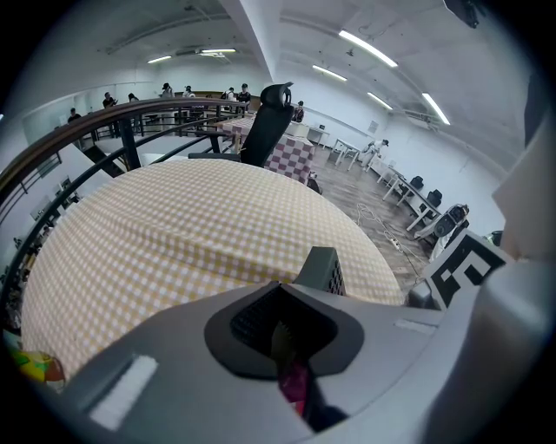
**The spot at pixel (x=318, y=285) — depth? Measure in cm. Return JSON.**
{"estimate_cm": 11.8}

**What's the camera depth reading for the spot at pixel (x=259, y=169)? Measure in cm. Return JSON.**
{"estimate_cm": 44.9}

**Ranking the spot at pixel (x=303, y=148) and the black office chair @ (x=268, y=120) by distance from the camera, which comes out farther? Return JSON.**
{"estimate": "spot at pixel (x=303, y=148)"}

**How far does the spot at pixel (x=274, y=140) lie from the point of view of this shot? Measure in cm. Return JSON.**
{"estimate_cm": 65.6}

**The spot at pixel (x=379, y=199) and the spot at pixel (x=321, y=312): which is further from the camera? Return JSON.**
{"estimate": "spot at pixel (x=379, y=199)"}

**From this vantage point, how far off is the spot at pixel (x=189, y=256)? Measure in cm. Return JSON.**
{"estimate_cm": 18.7}

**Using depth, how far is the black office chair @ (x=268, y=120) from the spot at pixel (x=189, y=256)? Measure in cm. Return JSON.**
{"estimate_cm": 82.3}

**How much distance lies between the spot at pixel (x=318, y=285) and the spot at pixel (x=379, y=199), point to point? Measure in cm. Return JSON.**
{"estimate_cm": 349.2}

